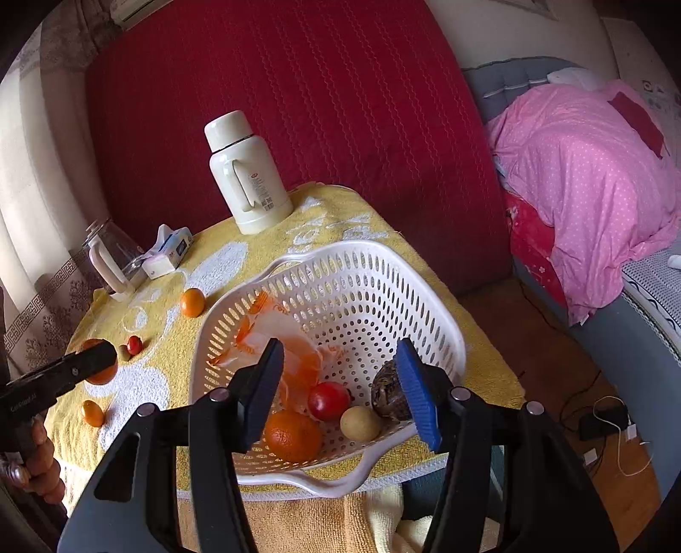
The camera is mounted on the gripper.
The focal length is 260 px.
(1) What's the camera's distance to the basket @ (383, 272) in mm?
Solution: It's roughly 208mm from the lens.
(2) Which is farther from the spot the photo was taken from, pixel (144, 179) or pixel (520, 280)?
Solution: Probably pixel (520, 280).
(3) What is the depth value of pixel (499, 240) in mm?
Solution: It's roughly 1046mm from the lens.
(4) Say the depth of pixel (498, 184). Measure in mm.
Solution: 957mm.
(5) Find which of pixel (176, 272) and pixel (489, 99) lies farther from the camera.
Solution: Pixel (489, 99) is further away.
